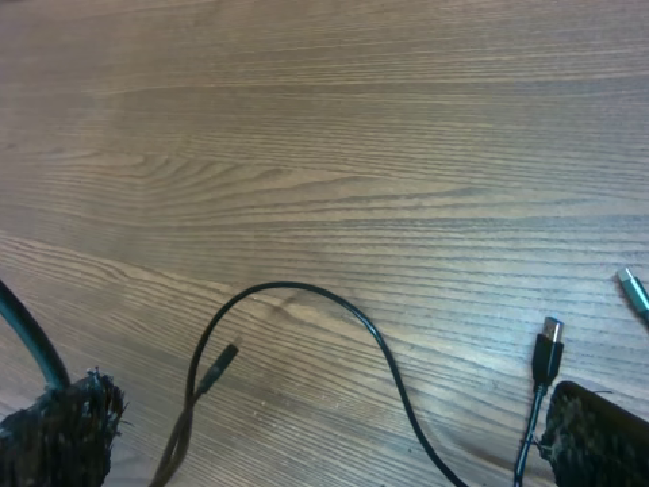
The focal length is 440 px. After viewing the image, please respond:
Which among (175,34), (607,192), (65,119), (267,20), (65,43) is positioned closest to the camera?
(607,192)

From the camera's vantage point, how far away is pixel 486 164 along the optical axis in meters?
0.34

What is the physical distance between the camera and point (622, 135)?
0.30 meters

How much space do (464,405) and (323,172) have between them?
0.22m

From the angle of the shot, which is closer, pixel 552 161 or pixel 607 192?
pixel 607 192

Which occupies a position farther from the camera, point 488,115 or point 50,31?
point 50,31

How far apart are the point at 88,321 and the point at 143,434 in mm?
141

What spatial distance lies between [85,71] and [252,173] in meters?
0.35

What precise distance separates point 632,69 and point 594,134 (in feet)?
0.19

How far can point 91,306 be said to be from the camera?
18.52 inches

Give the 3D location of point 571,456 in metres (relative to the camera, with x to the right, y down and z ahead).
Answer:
(0.049, 0.043, 0.086)

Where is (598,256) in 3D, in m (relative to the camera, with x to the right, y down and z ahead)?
(0.186, 0.009, 0.291)

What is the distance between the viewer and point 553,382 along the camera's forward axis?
28.1 cm

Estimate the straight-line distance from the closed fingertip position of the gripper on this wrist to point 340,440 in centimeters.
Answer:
25.8

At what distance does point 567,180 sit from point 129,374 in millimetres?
416

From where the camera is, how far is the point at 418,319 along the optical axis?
0.33 meters

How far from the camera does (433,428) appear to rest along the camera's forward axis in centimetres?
30.3

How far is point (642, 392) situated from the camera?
26.1 cm

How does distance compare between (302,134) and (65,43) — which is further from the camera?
(65,43)

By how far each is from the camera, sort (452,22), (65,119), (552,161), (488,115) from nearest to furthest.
(552,161)
(488,115)
(452,22)
(65,119)

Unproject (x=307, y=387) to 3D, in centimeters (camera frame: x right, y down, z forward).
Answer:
(-1.3, 11.4, 34.8)

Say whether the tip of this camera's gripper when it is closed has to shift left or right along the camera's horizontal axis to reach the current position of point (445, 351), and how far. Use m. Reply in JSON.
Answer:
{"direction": "right", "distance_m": 0.085}

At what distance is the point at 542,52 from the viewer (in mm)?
346

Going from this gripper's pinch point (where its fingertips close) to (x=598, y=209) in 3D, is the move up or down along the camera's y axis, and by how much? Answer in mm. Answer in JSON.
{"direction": "up", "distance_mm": 58}

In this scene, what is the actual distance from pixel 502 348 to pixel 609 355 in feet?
0.21

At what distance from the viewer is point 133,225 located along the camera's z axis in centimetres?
47.8

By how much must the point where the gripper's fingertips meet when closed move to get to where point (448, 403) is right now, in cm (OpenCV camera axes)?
(8.4, 7.8, 20.9)
